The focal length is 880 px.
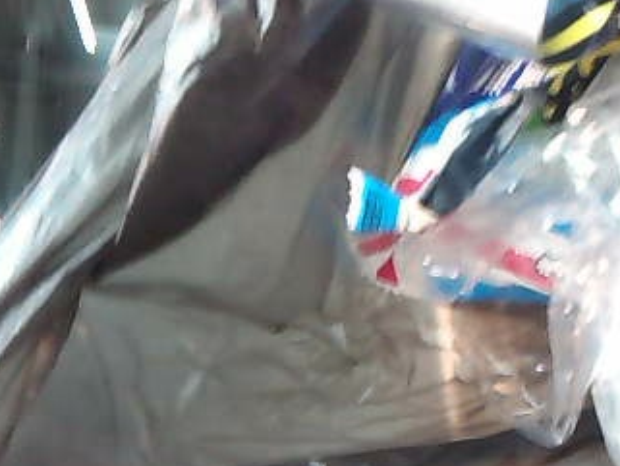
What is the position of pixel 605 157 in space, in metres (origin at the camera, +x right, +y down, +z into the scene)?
(0.061, -0.016, 0.177)

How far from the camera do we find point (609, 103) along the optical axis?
0.574 ft

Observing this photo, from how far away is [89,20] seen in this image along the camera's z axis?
313.2 cm

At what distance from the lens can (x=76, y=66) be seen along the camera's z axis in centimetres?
320.2

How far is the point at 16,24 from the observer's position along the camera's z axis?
3.221 metres

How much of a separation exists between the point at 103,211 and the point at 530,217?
9.0 cm

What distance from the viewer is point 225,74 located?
0.182 metres

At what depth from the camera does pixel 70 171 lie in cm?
18.9

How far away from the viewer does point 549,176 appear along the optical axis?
0.605ft

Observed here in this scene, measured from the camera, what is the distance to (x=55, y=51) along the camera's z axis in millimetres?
3210

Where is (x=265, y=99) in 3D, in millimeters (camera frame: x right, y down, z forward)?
(-9, -28, 192)

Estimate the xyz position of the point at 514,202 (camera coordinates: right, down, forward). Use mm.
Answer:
(45, -7, 192)

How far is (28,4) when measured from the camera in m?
3.176
